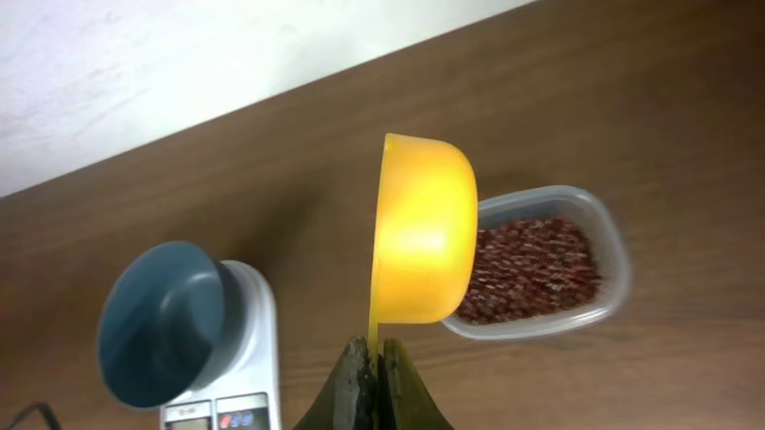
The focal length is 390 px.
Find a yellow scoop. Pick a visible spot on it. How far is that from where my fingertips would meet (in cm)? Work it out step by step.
Where the fingertips would meet: pixel (378, 356), depth ~ 9.5 cm
Yellow scoop: pixel (426, 198), depth ~ 10.0 cm
Forward = object depth - fingertip depth = 10.0 - 9.5 = 0.5 cm
Right of the fingertips ~ 1.2 cm
Down from the fingertips ~ -3.9 cm
Distance = sqrt(forward**2 + right**2 + down**2) = sqrt(0.5**2 + 1.2**2 + (-3.9)**2) = 4.1 cm
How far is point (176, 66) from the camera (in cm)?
52.8
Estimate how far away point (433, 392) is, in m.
0.383
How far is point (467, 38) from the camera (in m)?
0.520
